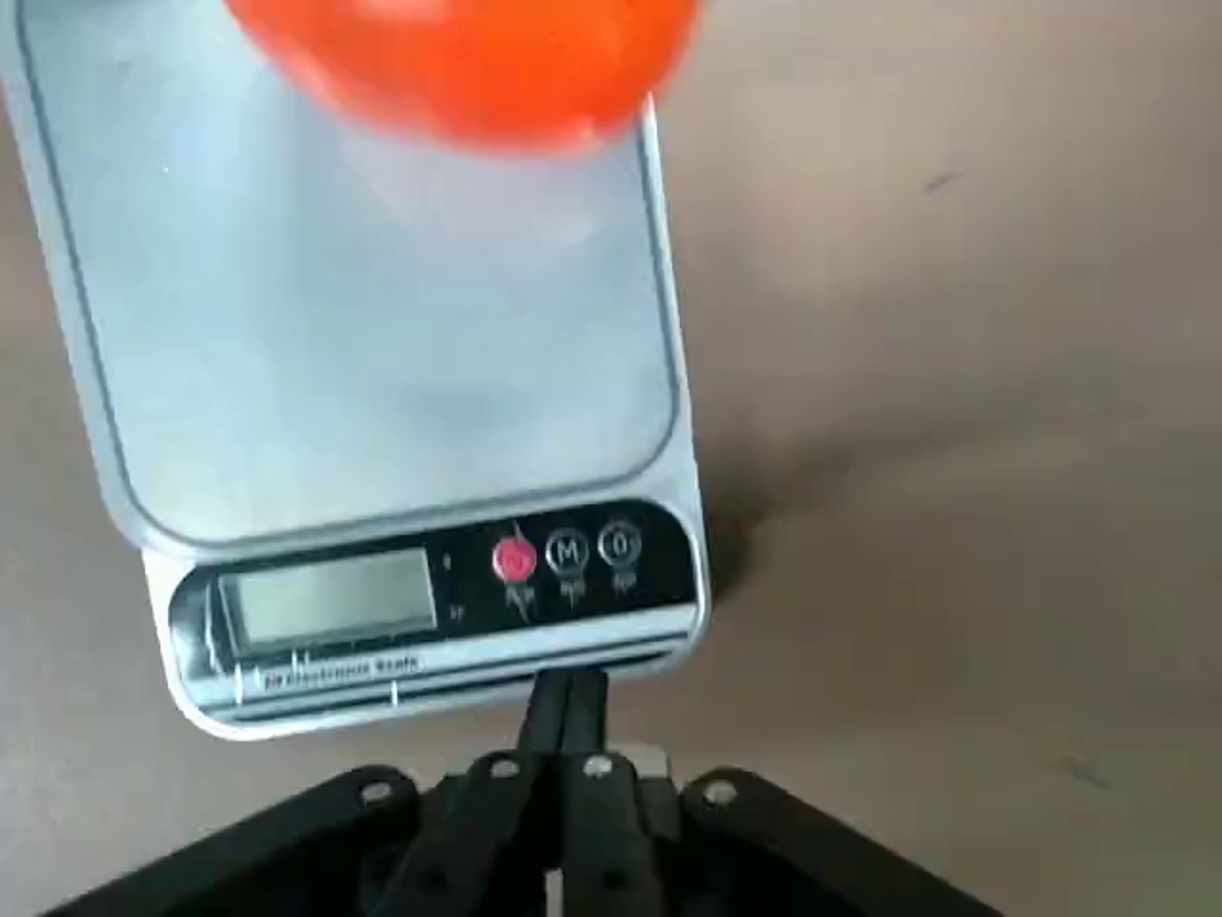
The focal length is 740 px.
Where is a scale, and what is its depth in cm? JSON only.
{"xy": [384, 308], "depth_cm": 17.7}
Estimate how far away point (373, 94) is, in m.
0.14
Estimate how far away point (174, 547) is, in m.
0.18
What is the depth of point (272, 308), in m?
0.17
